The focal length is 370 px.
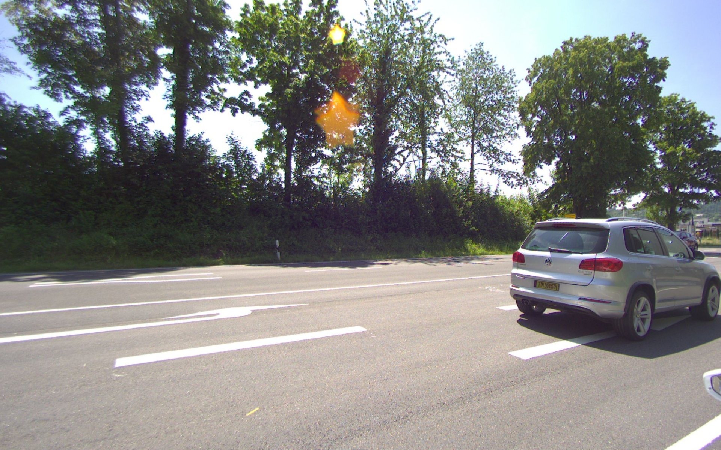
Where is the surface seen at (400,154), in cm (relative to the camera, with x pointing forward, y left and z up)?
(2724, -271, 520)

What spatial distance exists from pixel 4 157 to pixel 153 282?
12.2 metres

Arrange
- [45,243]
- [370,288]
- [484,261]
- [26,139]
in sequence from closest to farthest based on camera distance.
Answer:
[484,261] < [370,288] < [45,243] < [26,139]

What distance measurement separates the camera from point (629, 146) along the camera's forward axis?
3046cm

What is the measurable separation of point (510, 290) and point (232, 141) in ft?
60.5

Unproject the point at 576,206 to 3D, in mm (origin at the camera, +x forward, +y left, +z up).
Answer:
(34676, -20012, 1946)

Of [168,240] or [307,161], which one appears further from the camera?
[307,161]

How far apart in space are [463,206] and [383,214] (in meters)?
8.36

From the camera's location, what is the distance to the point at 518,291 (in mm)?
4985

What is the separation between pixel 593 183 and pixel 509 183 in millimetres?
8335

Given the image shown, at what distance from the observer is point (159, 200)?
17158mm

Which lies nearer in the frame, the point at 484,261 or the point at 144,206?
the point at 484,261

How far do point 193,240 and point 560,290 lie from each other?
624 inches

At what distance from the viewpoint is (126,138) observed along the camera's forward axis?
17768 millimetres

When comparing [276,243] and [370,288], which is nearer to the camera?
[370,288]

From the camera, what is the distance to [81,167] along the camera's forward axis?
1649 centimetres

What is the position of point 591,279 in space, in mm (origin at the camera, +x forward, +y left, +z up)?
(4652, -2867, -632)

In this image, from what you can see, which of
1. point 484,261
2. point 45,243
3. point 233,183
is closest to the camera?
point 484,261

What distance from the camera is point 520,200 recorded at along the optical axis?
38.5m

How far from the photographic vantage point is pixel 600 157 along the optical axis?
32.0 m

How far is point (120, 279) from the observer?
8801mm

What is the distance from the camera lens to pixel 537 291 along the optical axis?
484 centimetres

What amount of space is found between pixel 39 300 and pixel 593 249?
8933 mm
